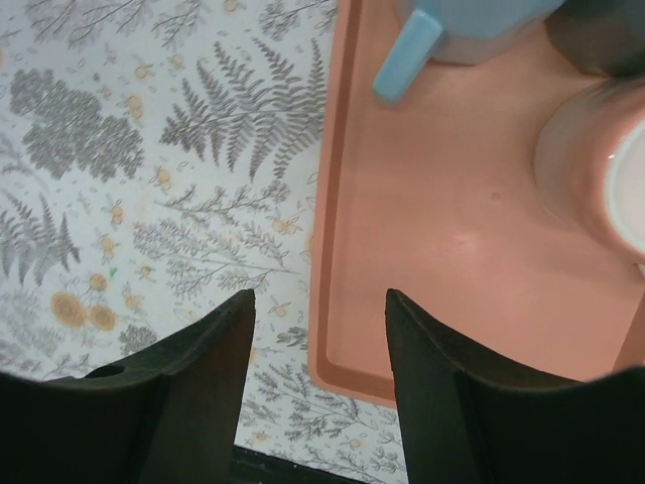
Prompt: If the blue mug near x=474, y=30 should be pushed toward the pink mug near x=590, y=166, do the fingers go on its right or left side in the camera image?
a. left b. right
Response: a

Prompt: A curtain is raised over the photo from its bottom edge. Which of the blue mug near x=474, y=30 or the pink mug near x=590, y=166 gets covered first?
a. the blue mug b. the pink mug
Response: b

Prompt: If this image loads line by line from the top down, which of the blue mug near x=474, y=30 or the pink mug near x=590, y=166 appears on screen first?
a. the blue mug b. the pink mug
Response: a

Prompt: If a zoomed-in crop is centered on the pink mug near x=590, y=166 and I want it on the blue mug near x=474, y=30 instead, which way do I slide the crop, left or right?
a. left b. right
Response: a

